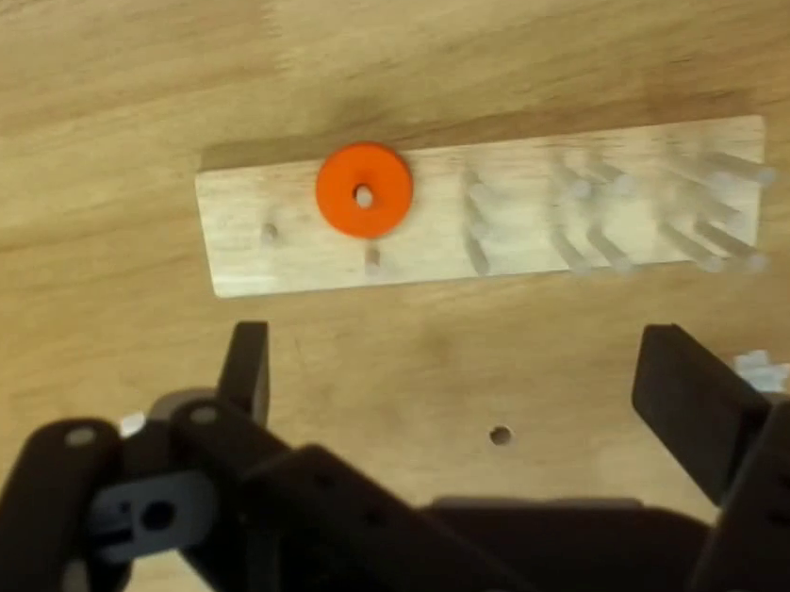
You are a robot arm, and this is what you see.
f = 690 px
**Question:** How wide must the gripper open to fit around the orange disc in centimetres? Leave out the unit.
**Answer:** 4

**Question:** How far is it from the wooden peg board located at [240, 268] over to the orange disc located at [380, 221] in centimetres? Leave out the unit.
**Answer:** 6

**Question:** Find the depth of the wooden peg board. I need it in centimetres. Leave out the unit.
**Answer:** 29

